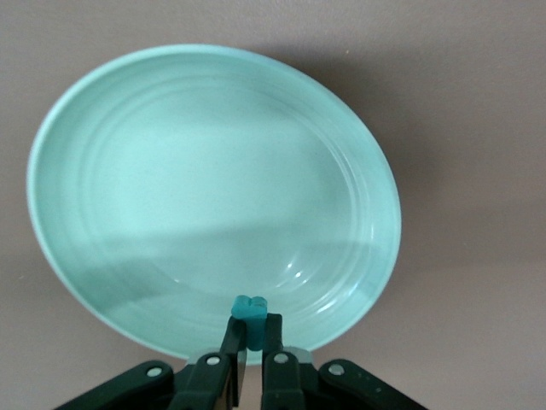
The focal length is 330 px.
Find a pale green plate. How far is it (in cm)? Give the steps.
Location: (213, 178)
Edge pixels: (30, 214), (395, 186)
Size in the image = √((395 − 30)² + (214 − 186)²) = 366 px
Physical size ≈ 18.8 cm
Depth = focal length × physical size / size in the image = 330 × 18.8 / 366 = 17.0 cm
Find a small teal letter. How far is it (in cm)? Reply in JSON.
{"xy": [249, 307], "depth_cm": 15.4}
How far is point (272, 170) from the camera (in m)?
0.18
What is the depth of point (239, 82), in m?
0.15
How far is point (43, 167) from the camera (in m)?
0.17
